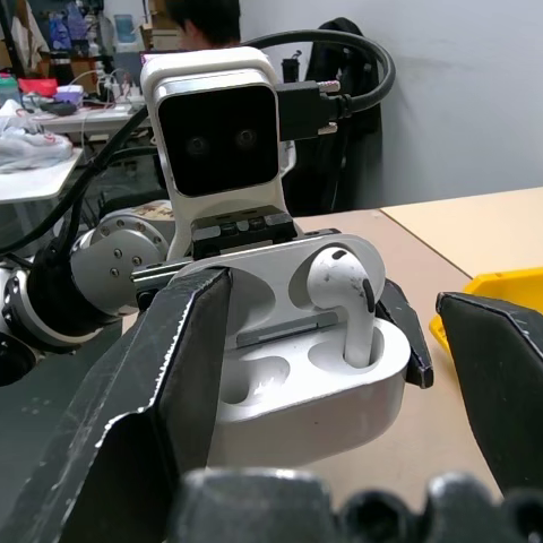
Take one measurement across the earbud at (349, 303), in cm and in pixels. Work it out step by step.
True size ≈ 2.7 cm
Opposite edges: (320, 253), (371, 342)
Apparent size = √((371 − 320)² + (342 − 253)²) = 103 px
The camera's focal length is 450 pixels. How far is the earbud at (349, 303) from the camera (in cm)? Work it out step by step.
Depth = focal length × true size ÷ apparent size = 450 × 2.7 ÷ 103 = 11.8 cm
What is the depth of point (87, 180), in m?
0.234
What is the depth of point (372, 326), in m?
0.114
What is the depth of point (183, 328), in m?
0.068
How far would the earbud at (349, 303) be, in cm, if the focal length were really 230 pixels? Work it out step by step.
Depth = focal length × true size ÷ apparent size = 230 × 2.7 ÷ 103 = 6.0 cm
